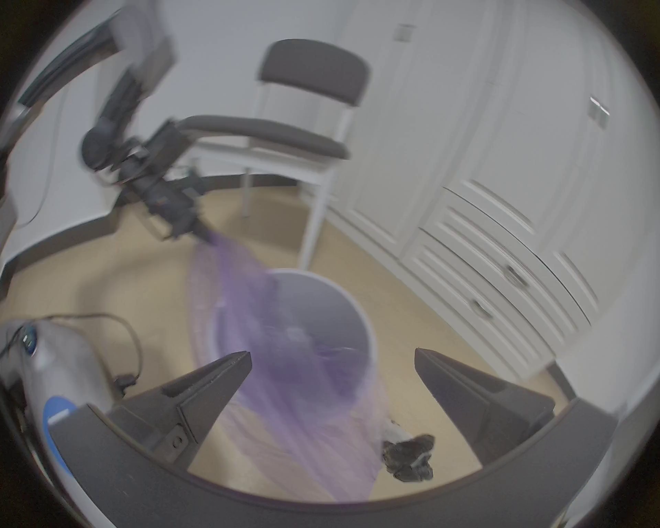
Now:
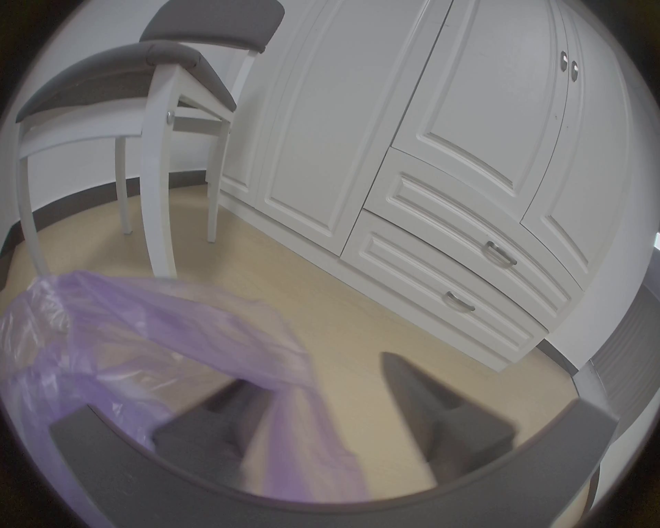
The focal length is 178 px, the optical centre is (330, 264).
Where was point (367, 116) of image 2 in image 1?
[430, 161]
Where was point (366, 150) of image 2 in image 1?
[427, 186]
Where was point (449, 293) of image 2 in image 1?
[475, 301]
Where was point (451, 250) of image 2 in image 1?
[479, 267]
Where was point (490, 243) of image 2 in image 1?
[509, 267]
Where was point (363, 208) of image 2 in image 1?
[419, 227]
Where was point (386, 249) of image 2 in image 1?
[432, 259]
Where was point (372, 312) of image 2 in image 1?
[414, 304]
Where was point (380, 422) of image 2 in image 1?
[402, 370]
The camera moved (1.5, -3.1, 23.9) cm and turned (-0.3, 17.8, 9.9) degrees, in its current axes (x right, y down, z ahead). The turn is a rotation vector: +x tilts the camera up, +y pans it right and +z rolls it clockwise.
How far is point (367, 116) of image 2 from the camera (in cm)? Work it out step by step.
Match in image 1: (430, 161)
Lens distortion: too large to triangulate
Depth ~ 38.7 cm
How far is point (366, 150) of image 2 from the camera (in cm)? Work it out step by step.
Match in image 1: (427, 186)
Lens distortion: too large to triangulate
Depth ~ 42.5 cm
